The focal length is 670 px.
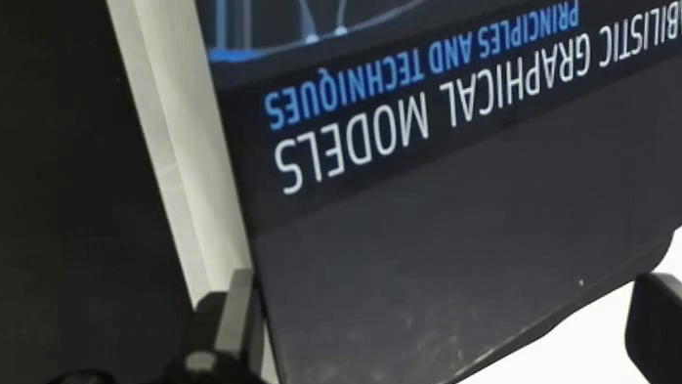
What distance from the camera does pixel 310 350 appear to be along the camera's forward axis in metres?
0.153

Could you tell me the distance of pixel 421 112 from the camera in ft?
0.514

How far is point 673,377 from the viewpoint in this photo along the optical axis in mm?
142

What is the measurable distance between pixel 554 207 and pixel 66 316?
0.454 feet

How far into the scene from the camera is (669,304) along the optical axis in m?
0.144

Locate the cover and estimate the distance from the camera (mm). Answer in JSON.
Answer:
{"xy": [481, 191], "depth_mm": 175}

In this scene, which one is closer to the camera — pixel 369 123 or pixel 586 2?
pixel 369 123

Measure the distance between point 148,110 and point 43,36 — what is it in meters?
0.030

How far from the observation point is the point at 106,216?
171 mm

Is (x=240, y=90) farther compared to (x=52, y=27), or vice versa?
(x=52, y=27)

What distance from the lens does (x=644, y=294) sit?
0.507 ft

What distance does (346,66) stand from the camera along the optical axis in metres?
0.142

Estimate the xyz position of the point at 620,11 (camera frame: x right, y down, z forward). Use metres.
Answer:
(0.079, -0.051, 0.193)

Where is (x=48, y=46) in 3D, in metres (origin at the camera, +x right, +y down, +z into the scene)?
(-0.068, -0.034, 0.153)

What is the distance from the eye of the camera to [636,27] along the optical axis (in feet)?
0.655

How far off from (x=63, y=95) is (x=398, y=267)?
0.297 feet

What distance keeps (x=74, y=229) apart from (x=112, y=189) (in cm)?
1.4

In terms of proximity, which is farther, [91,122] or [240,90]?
[91,122]
